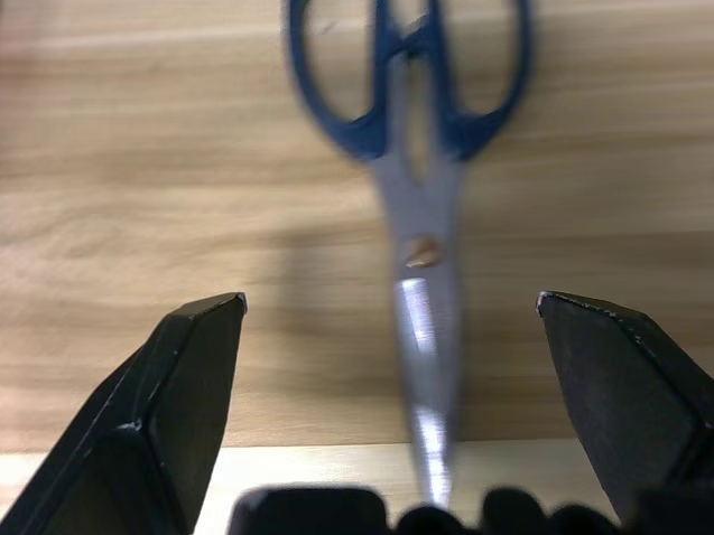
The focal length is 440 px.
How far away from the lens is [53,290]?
0.142 m

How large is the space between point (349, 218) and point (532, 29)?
0.090 metres

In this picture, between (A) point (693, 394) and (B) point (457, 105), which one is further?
(B) point (457, 105)

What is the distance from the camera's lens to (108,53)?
0.160 m

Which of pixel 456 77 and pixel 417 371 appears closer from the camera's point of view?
pixel 417 371

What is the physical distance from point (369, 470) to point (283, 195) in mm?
87

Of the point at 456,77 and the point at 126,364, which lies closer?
the point at 126,364

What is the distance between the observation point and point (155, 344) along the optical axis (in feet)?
0.235

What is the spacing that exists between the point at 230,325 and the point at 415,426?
0.197 feet

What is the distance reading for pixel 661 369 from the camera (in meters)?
0.067

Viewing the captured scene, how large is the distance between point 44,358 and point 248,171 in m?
0.087

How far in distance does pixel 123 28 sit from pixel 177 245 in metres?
0.088

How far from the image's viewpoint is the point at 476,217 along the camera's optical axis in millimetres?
134

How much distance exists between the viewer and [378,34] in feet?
0.475

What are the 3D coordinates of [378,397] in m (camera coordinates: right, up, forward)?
(0.006, -0.037, 0.126)

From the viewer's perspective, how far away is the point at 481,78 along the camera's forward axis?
0.145 meters

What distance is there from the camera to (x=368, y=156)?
0.449 feet

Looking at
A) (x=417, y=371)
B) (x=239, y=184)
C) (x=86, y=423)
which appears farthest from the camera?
(x=239, y=184)

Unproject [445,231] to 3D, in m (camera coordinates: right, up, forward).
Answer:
(0.026, 0.011, 0.130)

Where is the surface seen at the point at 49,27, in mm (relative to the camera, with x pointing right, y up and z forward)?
(-113, 89, 161)

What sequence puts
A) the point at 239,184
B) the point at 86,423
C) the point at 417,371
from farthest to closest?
the point at 239,184 > the point at 417,371 > the point at 86,423

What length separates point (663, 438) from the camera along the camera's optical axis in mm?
65

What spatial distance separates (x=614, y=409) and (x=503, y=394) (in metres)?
0.045
